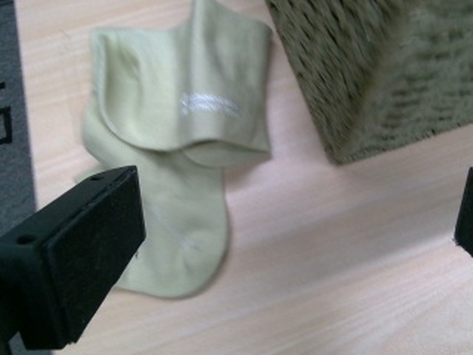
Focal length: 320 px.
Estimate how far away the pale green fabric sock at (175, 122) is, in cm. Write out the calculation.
Real size ≈ 16.3 cm
Edge pixels: (173, 296), (177, 27)
Size in pixels = √((177 - 173)² + (296 - 27)²) = 269 px
Distance from the camera = focal length · real size / size in pixels = 320 · 16.3 / 269 = 19.4 cm
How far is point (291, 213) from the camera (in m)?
0.174
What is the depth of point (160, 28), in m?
0.214
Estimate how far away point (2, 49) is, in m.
1.015
